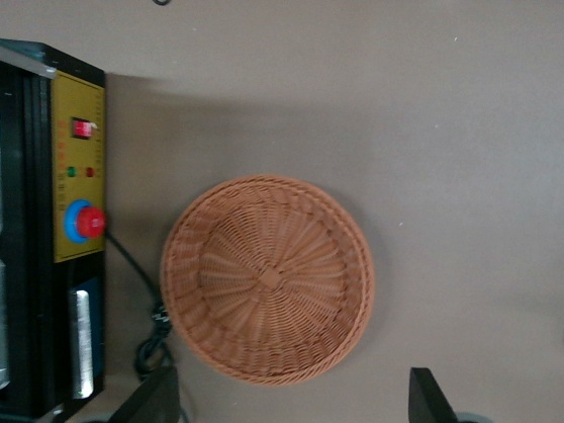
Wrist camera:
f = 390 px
Q: Is the round brown wicker basket at pixel (268,277) less than 8 in away from the gripper tips or not?
(a) Yes
(b) No
A: b
